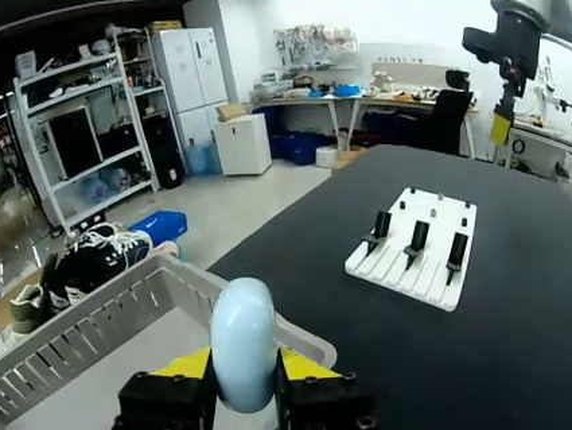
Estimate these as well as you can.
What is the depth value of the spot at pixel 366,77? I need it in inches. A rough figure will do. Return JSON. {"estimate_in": 117}
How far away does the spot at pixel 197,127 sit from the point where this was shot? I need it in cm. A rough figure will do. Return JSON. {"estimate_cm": 323}
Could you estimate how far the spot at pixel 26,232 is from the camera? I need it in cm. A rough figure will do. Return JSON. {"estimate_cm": 249}
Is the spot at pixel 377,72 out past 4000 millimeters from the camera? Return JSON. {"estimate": false}
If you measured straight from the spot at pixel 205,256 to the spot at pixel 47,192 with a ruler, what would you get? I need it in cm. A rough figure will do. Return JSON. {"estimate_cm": 192}
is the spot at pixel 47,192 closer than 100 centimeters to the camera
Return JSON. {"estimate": false}
